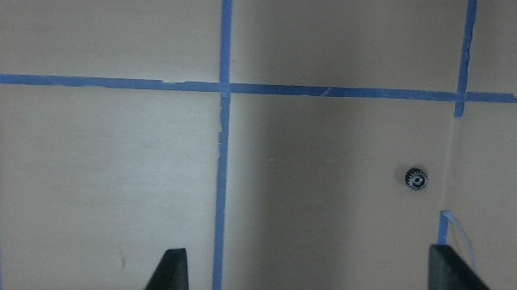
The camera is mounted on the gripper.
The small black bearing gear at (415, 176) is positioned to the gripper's right.
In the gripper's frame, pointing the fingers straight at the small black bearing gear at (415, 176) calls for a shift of 13 cm right and 4 cm down.
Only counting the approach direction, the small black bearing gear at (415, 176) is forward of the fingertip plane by 25 cm.
